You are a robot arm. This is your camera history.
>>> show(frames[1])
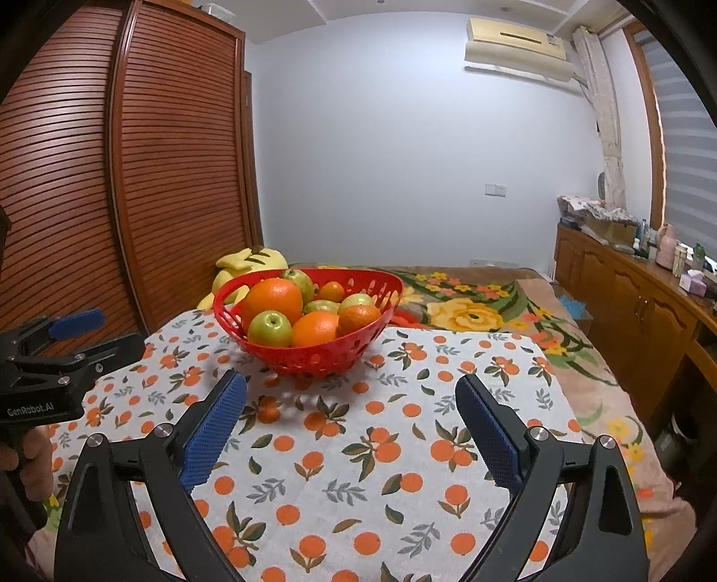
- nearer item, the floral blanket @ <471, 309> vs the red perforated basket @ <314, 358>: The red perforated basket
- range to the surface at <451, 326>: 95.7 cm
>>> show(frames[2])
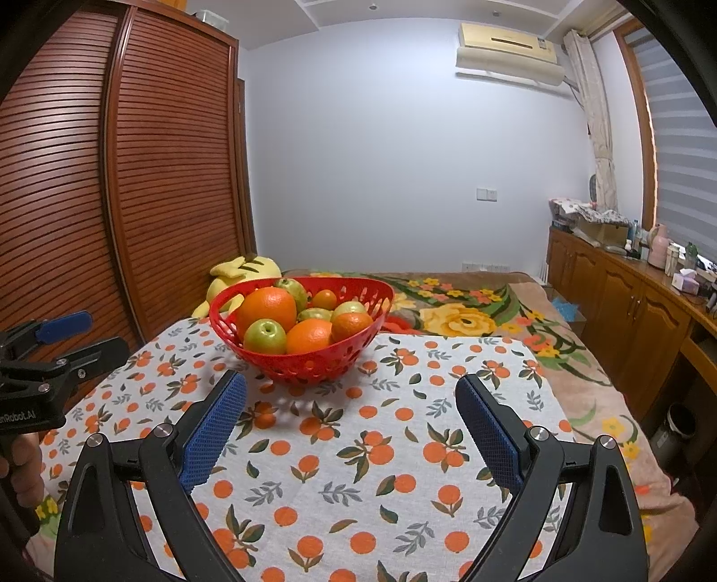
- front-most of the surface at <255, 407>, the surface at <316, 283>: The surface at <255, 407>
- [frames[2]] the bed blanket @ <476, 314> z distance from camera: 106.9 cm
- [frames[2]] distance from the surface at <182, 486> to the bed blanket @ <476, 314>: 116.5 cm
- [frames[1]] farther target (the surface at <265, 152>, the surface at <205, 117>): The surface at <265, 152>
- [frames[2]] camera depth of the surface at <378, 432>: 27.2 cm
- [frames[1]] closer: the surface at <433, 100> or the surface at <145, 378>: The surface at <145, 378>
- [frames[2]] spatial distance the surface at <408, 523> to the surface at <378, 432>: 11.3 cm
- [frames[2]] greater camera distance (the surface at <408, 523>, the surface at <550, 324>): The surface at <550, 324>
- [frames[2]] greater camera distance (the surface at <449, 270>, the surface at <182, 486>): The surface at <449, 270>
